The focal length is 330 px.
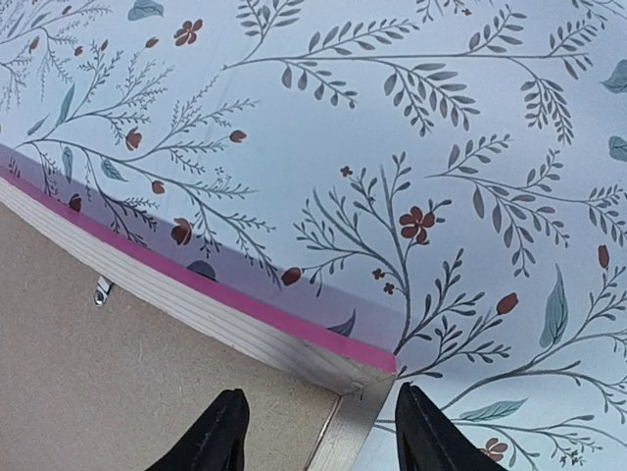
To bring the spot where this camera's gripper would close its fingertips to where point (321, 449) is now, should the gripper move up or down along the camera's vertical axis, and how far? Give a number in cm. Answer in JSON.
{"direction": "down", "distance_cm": 2.6}

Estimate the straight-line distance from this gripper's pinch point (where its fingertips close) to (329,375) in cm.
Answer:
1.3

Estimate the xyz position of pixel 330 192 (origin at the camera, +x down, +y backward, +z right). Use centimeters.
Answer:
(-1.5, -12.5, 0.6)

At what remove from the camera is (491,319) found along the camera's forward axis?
0.371 feet

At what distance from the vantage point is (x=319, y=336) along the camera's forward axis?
0.381 ft

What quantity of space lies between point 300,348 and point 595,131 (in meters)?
0.15

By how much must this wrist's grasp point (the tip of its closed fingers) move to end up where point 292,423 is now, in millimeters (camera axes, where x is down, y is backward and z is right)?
(23, -25, -11)

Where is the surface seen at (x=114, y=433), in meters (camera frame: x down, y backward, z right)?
(0.107, -0.135, -0.108)

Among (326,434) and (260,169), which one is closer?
(326,434)

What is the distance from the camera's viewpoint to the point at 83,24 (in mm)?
158

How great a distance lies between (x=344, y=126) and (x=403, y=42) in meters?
0.04

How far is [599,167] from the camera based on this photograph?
0.10 meters

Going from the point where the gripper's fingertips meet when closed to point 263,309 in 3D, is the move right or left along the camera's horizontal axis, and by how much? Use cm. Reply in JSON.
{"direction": "left", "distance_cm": 2.1}

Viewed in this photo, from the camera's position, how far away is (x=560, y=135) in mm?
107

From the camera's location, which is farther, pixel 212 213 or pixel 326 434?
pixel 212 213

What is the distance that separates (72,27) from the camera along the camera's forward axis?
0.16 metres

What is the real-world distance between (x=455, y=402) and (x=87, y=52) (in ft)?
0.89

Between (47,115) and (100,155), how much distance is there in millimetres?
73

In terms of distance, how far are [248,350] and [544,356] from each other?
0.383 ft

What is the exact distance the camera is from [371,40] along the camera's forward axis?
4.82 inches

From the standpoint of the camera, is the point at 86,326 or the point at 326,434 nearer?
the point at 326,434

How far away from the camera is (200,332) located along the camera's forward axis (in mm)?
114

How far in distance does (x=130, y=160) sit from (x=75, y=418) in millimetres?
153

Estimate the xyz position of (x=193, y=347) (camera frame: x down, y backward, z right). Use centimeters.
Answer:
(4.6, -12.5, -5.0)

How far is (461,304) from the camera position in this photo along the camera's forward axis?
11.5cm
